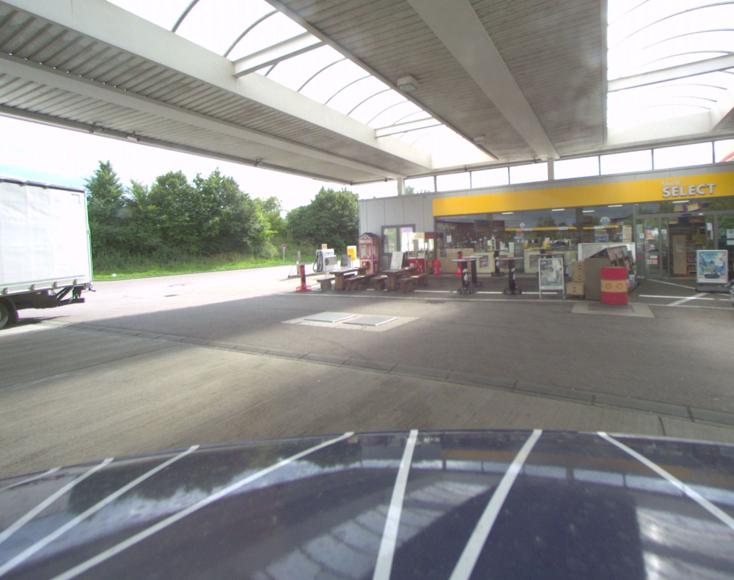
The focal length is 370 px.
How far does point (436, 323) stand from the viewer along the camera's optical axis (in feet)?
26.6

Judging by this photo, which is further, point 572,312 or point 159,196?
point 159,196

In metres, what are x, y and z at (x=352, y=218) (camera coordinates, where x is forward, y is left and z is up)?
(43.26, 1.49, 8.50)

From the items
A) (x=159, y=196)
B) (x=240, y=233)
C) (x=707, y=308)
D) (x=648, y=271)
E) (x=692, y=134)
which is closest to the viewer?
(x=707, y=308)

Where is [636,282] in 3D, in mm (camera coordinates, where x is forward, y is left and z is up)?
(10775, -8695, 203)

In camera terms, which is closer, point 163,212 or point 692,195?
point 692,195

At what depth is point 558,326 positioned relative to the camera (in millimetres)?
7050

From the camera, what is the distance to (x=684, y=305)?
824cm

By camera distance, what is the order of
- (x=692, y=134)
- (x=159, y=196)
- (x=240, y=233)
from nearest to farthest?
(x=692, y=134) < (x=159, y=196) < (x=240, y=233)

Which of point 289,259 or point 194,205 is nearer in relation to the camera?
point 194,205

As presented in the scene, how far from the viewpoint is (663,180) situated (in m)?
11.4

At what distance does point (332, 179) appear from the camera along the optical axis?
18.1 meters

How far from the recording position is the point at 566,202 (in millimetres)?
13326

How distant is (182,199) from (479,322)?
30308 mm

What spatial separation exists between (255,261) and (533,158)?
27.0 metres

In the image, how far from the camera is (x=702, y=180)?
10.7 meters

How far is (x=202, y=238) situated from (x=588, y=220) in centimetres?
2958

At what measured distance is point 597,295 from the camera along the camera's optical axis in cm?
876

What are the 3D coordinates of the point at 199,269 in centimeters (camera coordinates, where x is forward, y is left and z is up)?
(2994, 1259, 177)

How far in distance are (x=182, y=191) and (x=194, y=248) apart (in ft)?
15.2

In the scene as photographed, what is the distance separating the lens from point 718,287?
895 cm

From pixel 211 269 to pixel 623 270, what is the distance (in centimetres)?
2806

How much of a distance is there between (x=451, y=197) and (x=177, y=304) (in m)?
11.9
